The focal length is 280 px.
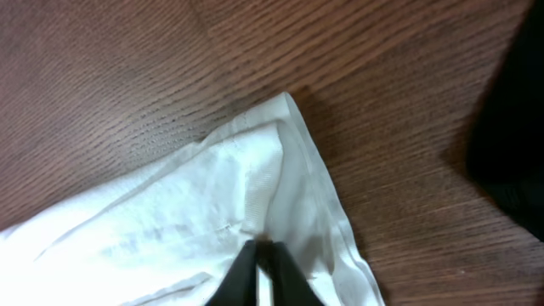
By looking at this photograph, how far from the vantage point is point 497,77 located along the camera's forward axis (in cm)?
9.5

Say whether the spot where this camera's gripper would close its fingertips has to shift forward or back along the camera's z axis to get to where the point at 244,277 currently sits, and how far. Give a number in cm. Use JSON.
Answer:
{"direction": "back", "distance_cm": 2.9}

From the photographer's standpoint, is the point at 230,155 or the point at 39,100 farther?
the point at 39,100

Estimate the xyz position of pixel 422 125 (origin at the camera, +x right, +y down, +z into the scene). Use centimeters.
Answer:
(5.8, -1.0, 10.5)

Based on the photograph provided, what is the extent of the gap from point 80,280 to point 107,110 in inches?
4.34

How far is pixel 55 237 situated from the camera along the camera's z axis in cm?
16.9

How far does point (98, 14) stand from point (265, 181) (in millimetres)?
114

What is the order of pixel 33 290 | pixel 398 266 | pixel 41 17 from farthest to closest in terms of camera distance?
pixel 33 290, pixel 41 17, pixel 398 266

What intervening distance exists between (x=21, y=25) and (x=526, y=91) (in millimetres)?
231

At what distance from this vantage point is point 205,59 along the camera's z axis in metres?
0.122

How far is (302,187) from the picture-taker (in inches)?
4.68

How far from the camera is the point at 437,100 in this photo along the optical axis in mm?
101

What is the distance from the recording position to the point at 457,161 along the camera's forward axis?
0.104 m

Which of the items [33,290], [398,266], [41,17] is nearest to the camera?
[398,266]

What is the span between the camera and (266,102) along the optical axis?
118mm

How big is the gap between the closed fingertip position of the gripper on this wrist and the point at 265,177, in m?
0.032

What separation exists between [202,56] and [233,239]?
0.280ft

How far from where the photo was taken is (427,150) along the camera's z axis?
0.348 ft

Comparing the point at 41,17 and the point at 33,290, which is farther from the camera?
the point at 33,290

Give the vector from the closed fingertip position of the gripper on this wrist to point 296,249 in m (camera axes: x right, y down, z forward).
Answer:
(0.012, 0.008, 0.027)

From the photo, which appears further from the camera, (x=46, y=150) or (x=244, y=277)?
(x=46, y=150)

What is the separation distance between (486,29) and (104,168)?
7.25 inches

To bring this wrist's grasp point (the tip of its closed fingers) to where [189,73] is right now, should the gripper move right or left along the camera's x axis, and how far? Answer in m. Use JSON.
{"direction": "left", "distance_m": 0.037}

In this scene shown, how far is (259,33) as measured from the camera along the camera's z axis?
0.372ft

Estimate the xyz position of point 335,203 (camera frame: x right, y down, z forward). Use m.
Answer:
(0.029, 0.022, 0.120)

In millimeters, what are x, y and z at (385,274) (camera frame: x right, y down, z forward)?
(52, 55, 122)

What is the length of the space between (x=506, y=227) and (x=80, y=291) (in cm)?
23.1
